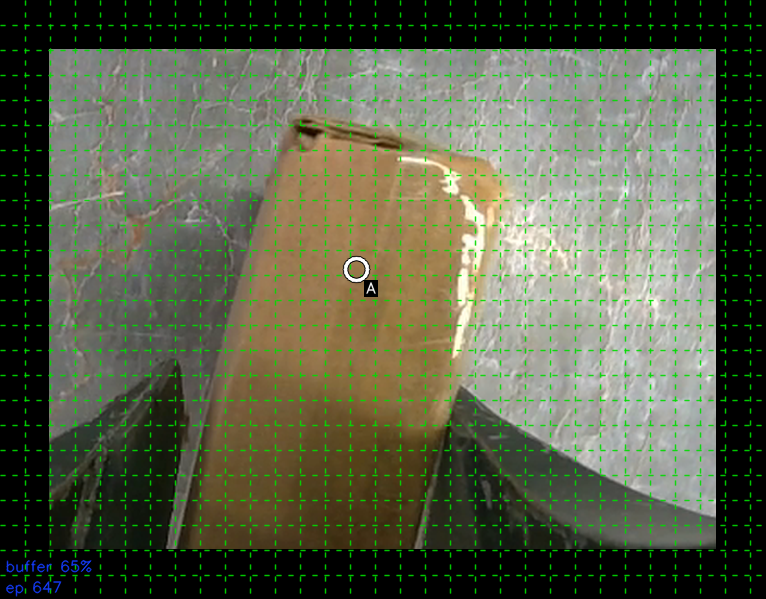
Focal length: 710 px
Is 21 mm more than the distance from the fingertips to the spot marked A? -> no
